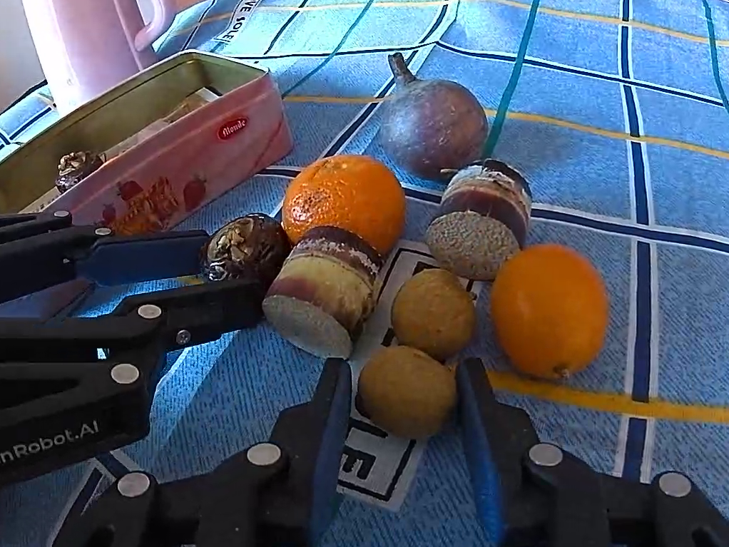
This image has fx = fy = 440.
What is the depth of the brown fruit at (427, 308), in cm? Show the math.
True size ≈ 2.5 cm
Edge pixels: (396, 295), (474, 329)
Size in pixels = √((474 - 396)² + (329 - 295)²) = 85 px
Distance = focal length × true size / size in pixels = 440 × 2.5 / 85 = 12.9 cm
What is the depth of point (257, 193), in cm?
20.7
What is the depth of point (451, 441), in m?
0.114
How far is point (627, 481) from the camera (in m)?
0.068
